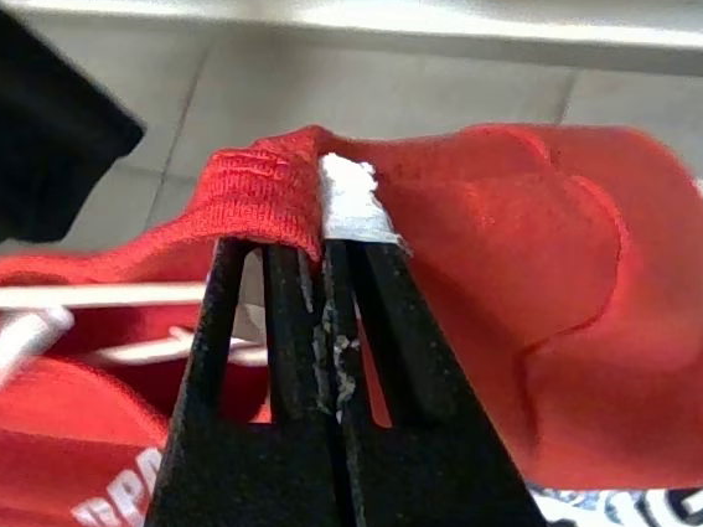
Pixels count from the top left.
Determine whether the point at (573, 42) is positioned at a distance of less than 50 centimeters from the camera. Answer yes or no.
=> No
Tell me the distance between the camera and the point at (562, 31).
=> In this image, the depth of the point at (562, 31) is roughly 90.4 centimeters.
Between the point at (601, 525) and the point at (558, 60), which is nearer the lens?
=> Comparing the point at (558, 60) with the point at (601, 525), the nearer to the camera is the point at (601, 525).
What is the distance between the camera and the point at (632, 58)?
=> The distance between the lens and the point at (632, 58) is 92.2 centimeters.
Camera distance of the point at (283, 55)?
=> From the lens, the point at (283, 55) is about 120.3 centimeters away.
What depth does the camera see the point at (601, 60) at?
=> The point at (601, 60) appears at a camera distance of 95.3 centimeters.
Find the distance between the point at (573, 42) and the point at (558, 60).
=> As the crow flies, the point at (573, 42) to the point at (558, 60) is 6.1 centimeters.
